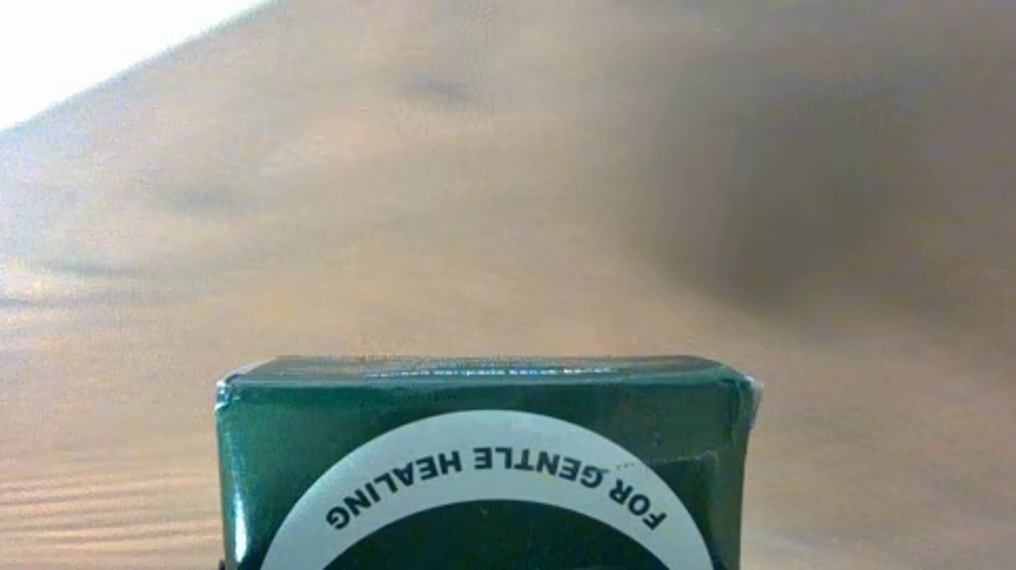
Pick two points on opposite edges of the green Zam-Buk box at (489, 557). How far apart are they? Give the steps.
Actual size: about 6.0 cm
Edge pixels: (226, 557), (737, 557)
Size in the image = 737 - 226 = 511 px
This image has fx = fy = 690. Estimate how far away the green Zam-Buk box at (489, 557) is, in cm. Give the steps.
Depth = focal length * actual size / size in the image = 690 * 6.0 / 511 = 8.1 cm
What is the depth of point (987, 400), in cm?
18.7
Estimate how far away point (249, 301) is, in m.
0.298
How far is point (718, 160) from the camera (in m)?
0.224
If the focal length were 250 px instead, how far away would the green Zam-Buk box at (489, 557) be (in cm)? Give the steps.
Depth = focal length * actual size / size in the image = 250 * 6.0 / 511 = 2.9 cm
